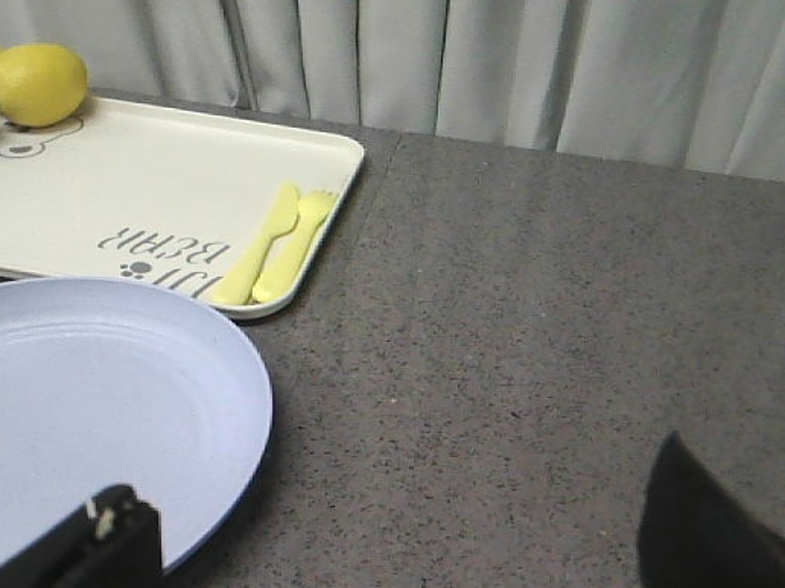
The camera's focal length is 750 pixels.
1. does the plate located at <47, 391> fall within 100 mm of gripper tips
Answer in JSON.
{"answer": false}
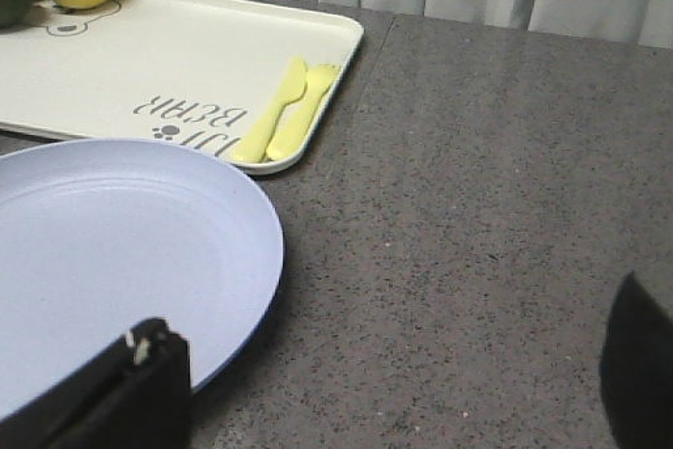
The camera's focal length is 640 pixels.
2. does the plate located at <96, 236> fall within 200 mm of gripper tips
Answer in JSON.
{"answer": false}
